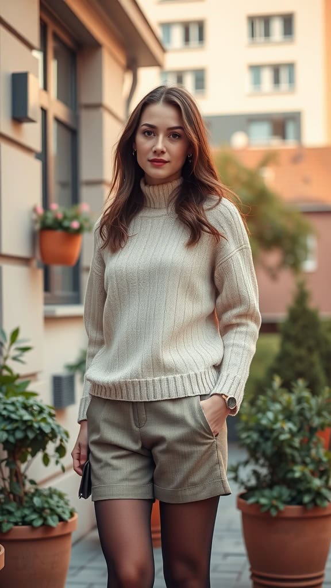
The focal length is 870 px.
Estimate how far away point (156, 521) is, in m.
5.484
